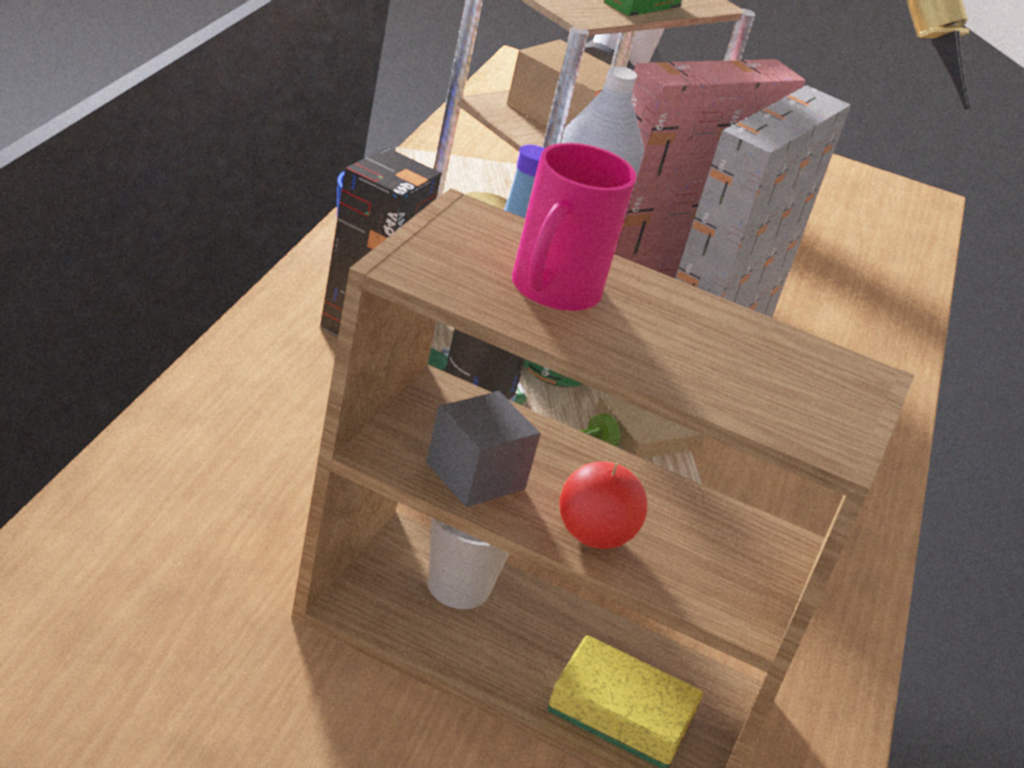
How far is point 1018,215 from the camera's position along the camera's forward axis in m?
4.176

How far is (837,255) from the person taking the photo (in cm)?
196.4

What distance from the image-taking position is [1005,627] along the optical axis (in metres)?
2.640

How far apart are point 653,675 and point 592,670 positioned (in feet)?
0.169

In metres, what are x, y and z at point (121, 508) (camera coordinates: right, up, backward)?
(-0.343, -0.109, -1.271)

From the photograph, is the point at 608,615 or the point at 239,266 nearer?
the point at 608,615

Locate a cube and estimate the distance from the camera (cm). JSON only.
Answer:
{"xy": [482, 448], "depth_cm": 106.0}

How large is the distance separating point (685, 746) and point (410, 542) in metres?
0.304

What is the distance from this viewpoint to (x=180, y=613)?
1.185 meters

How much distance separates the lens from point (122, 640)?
1149mm

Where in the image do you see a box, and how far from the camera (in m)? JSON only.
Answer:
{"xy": [761, 199], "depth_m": 1.483}

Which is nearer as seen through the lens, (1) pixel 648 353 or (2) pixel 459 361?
(1) pixel 648 353

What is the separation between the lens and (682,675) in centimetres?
123.1

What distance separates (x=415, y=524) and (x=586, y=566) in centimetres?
29.0

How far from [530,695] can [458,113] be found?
794 millimetres

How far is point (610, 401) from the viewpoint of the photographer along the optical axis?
1.525m

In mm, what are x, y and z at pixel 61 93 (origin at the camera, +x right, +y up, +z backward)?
(-1107, 714, -3561)

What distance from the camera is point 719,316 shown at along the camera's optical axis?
106.7 cm

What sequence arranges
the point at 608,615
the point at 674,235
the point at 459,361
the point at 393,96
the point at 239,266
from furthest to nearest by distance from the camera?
the point at 393,96, the point at 239,266, the point at 674,235, the point at 459,361, the point at 608,615
